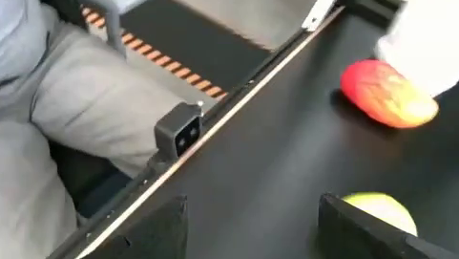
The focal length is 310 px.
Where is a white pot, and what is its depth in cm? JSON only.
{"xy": [452, 36], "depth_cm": 36.3}
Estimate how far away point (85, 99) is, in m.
0.499
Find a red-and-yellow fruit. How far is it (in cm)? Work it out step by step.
Location: (388, 94)
Edges: (347, 67), (424, 123)
Size in the image = sqrt((424 - 347)^2 + (123 - 67)^2) = 95 px
True size ≈ 11.4 cm
Distance from the camera = focal length * true size / size in the image = 310 * 11.4 / 95 = 37.2 cm
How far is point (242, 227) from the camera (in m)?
0.310
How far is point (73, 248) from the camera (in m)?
0.281
